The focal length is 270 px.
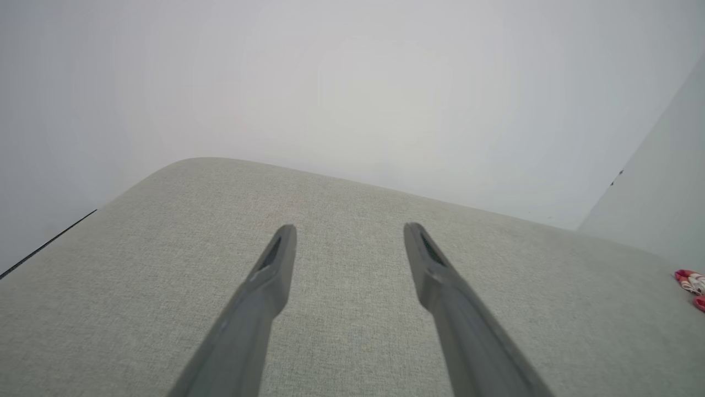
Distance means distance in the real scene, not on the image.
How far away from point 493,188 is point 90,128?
3.248ft

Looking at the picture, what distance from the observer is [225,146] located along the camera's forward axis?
0.638 m

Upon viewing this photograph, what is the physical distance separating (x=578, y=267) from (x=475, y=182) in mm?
333

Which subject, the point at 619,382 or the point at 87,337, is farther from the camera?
the point at 619,382

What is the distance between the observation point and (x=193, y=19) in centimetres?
50.8

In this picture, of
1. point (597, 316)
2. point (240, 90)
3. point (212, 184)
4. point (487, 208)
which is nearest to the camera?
point (597, 316)

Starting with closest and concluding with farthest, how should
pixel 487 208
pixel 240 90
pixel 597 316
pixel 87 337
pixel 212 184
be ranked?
pixel 87 337 → pixel 597 316 → pixel 212 184 → pixel 240 90 → pixel 487 208

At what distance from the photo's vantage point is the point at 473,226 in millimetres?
440

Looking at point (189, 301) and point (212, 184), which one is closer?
point (189, 301)

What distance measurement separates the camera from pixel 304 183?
0.466 m

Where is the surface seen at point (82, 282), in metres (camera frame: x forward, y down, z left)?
(0.234, 0.084, 0.239)

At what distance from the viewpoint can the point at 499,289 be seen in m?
0.314

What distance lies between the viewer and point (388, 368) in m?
0.217

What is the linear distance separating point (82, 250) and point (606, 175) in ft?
3.484

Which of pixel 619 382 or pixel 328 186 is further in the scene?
pixel 328 186

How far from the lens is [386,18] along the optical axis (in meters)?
0.518

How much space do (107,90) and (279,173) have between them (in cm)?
44.2

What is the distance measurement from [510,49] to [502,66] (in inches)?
1.40

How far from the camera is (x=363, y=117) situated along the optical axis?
2.020 feet

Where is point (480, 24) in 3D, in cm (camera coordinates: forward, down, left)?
(52.5, -32.6, -26.1)

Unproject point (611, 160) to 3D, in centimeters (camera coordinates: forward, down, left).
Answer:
(67.7, -7.4, -68.6)

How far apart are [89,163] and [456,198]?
930mm

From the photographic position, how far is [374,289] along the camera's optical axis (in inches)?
10.94
